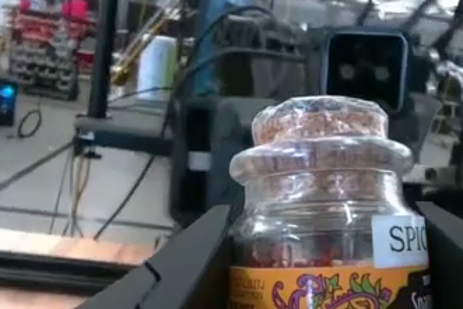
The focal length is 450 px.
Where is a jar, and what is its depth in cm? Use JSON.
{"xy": [332, 292], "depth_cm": 7.7}
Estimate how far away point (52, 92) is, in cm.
509.4
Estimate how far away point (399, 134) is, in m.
0.240
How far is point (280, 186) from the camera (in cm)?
8.7
